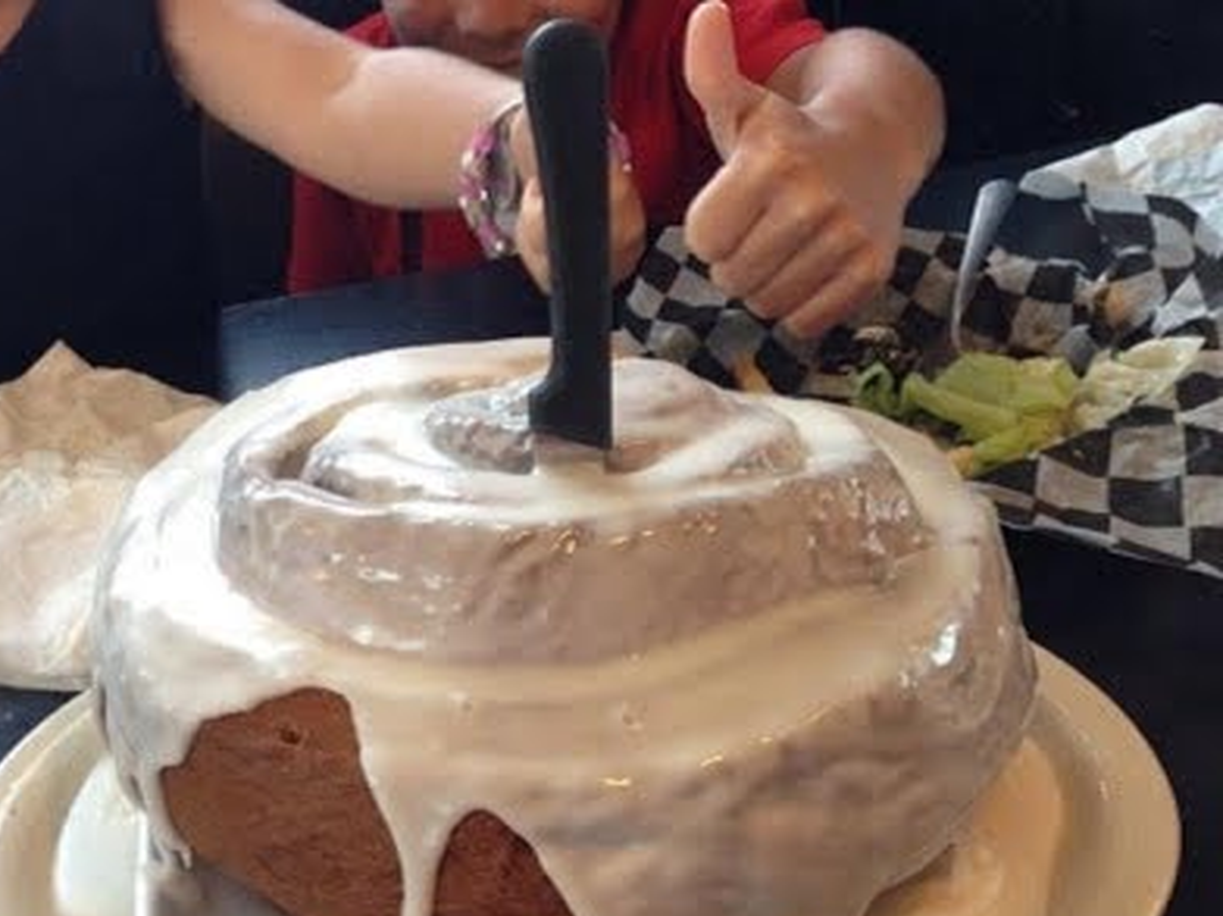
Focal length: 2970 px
Report the depth value at the knife. (in centimetres) Format: JSON

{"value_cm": 76.0}

Find the distance between the giant cinnamon roll at pixel (558, 683) and the knife at pixel (573, 239). (in centimetres) Format: JSON

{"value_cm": 11.5}

Estimate the camera's range to the point at (455, 795). (in centimetres) Format: JSON

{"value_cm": 72.1}

the depth at the giant cinnamon roll in centimetres? Format: JSON

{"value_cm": 73.5}

Tell me the distance between the point at (952, 554) and the point at (436, 608). (in centimetres) Format: JSON

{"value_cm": 14.9}

Could you estimate how far the point at (686, 911) is from the camera in centimetres? Format: JSON

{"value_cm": 72.4}

